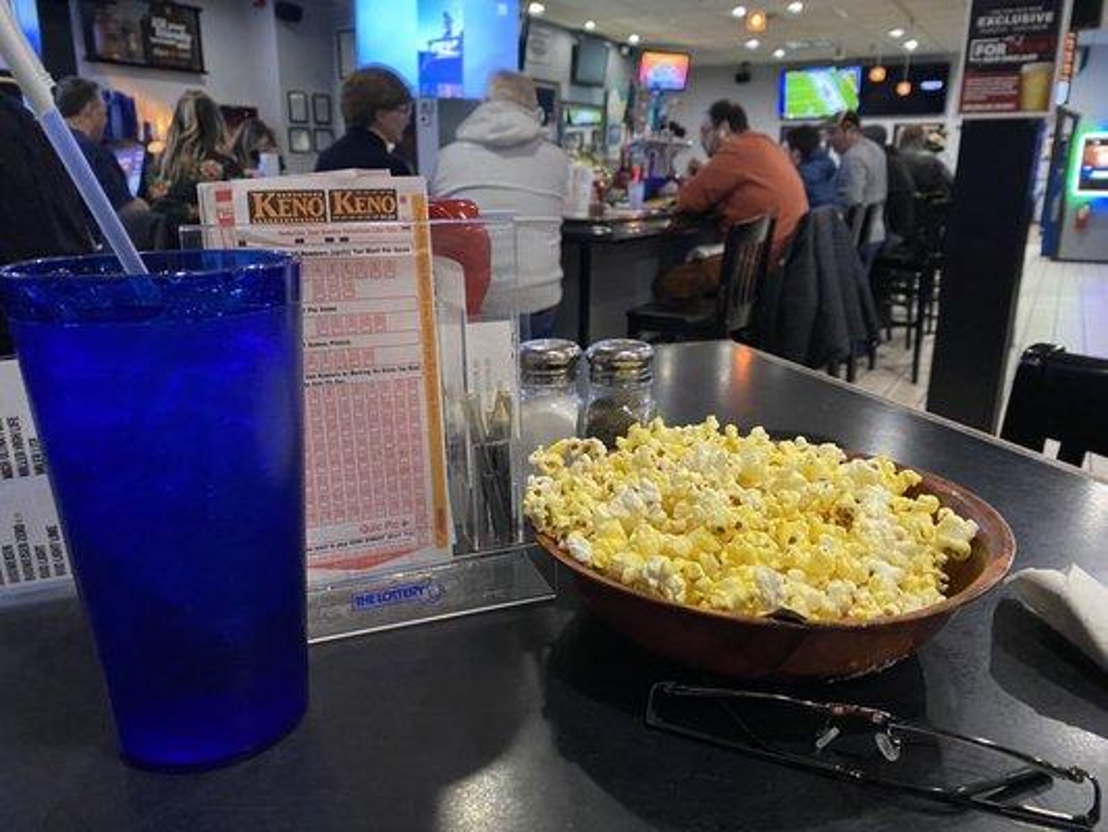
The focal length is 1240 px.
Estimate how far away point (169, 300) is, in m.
0.507
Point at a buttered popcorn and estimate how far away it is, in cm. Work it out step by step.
Pixel: (749, 521)
Edges: (529, 487), (965, 554)
Size in pixels = sqrt((965 - 529)^2 + (554 - 487)^2) = 441 px
Actual size ≈ 23.0 cm
Distance from the camera = focal length * actual size / size in pixels = 1240 * 23.0 / 441 = 64.7 cm
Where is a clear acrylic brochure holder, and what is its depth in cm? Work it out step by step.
Pixel: (464, 412)
Edges: (414, 225), (460, 612)
Size in pixels = sqrt((460 - 414)^2 + (612 - 225)^2) = 390 px
Actual size ≈ 22.1 cm
Distance from the camera = focal length * actual size / size in pixels = 1240 * 22.1 / 390 = 70.3 cm
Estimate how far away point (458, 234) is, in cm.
68.2
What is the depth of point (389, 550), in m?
0.684
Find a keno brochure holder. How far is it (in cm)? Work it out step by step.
Pixel: (406, 421)
Edges: (381, 225), (431, 616)
Size in pixels = sqrt((431 - 381)^2 + (616 - 225)^2) = 394 px
Actual size ≈ 21.7 cm
Distance from the camera = focal length * actual size / size in pixels = 1240 * 21.7 / 394 = 68.3 cm
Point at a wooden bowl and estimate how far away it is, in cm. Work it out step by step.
Pixel: (801, 639)
Edges: (601, 618), (1005, 573)
Size in pixels = sqrt((1005 - 601)^2 + (618 - 573)^2) = 406 px
Actual size ≈ 18.9 cm
Distance from the camera = focal length * actual size / size in pixels = 1240 * 18.9 / 406 = 57.7 cm
